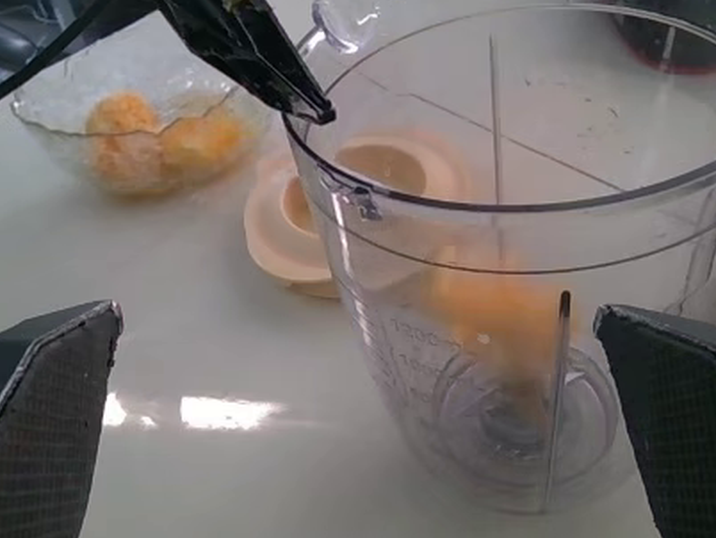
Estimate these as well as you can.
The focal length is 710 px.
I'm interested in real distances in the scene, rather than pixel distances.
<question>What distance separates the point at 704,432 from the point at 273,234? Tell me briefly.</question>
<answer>Close to 32.0 cm.</answer>
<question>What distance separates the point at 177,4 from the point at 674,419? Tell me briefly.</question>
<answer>Close to 13.5 cm.</answer>
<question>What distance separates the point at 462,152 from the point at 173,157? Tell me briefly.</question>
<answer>Close to 23.3 cm.</answer>
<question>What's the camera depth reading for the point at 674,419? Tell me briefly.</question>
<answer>Estimated at 8.4 cm.</answer>
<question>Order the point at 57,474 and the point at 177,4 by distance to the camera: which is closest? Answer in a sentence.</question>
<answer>That's the point at 57,474.</answer>
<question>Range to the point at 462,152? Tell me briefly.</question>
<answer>Close to 26.2 cm.</answer>
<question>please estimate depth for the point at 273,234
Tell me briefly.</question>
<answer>Roughly 38.4 cm from the viewpoint.</answer>
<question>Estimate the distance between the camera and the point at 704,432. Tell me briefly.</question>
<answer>Close to 7.8 cm.</answer>
